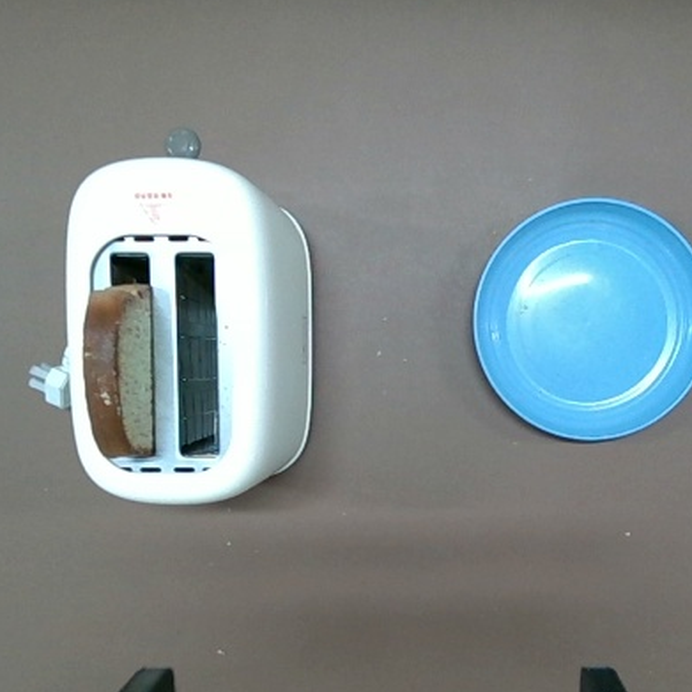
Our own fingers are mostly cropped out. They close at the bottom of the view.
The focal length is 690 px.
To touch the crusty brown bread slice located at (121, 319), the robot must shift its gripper 16.3 centimeters left, 10.1 centimeters up and 23.5 centimeters forward.
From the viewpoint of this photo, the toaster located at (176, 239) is 43.1 centimeters away.
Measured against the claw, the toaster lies left.
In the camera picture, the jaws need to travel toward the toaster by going up.
